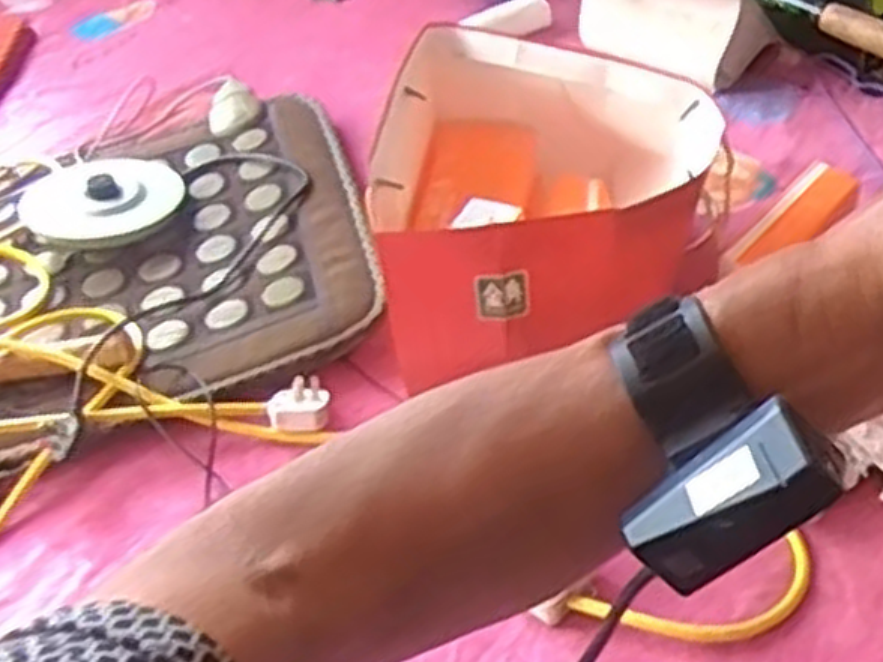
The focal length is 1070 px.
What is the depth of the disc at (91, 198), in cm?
112.0
